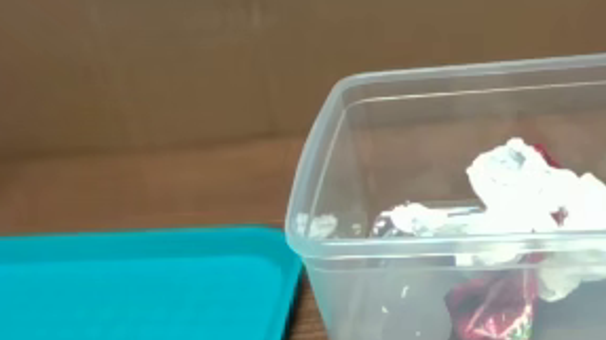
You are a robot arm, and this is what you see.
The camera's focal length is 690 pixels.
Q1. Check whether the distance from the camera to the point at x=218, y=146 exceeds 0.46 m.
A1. yes

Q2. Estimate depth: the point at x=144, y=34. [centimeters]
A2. approx. 62 cm

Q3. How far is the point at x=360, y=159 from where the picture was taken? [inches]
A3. approx. 17 in

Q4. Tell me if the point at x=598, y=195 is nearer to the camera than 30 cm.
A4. no

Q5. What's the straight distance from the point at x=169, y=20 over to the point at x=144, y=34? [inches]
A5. approx. 1 in

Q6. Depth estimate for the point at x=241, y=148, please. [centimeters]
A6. approx. 64 cm

